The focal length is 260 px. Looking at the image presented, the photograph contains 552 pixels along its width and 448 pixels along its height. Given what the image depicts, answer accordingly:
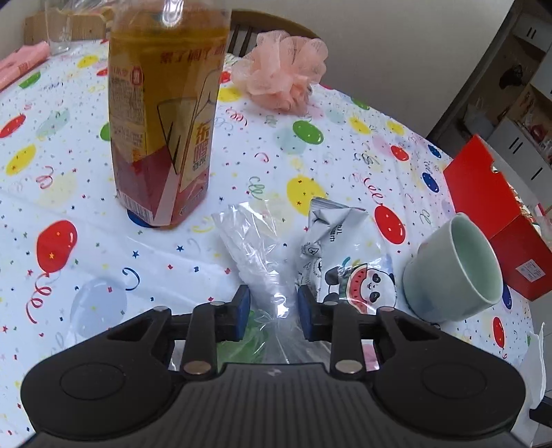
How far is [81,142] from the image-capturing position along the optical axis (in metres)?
0.21

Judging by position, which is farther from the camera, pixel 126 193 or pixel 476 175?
pixel 476 175

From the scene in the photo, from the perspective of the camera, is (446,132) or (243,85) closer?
(243,85)

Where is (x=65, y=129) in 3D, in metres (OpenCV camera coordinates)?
(-0.239, -0.117, 0.210)

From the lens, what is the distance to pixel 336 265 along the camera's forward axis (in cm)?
18.4

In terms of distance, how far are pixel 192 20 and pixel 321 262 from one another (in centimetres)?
16.5

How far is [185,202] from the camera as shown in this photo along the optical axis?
178mm

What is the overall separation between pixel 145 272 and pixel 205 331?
4.18 inches

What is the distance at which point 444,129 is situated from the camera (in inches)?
93.64

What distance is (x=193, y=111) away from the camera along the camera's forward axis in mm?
121

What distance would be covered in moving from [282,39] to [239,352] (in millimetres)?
331

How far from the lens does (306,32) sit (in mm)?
771

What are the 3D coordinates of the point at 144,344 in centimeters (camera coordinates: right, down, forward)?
(-3.8, 3.4, 6.5)

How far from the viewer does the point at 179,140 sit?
12.9 centimetres

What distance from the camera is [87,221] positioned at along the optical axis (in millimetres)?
168

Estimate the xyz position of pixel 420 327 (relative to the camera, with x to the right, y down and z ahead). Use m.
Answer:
(0.052, 0.034, 0.076)

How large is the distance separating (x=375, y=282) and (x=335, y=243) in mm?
43

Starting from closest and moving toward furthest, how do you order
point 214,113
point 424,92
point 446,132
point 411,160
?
point 214,113, point 411,160, point 424,92, point 446,132

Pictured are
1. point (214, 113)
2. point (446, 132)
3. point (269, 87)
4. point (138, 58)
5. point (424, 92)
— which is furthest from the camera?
point (446, 132)

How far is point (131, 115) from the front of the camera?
0.11 metres

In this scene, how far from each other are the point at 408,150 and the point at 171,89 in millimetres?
419

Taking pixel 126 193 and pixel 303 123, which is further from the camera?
pixel 303 123

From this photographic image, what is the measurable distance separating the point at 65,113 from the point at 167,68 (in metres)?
0.26
